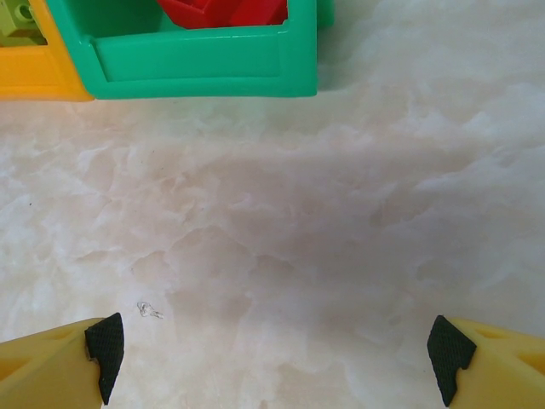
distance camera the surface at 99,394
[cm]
8.3 cm
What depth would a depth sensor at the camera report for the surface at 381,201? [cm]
15.2 cm
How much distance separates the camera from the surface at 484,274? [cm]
13.5 cm
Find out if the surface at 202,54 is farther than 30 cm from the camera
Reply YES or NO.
NO
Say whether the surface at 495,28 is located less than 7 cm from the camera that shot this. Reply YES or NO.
NO
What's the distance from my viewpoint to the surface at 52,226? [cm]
20.3 cm
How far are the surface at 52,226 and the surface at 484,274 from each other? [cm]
23.1 cm
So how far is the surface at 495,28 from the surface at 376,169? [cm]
8.7 cm
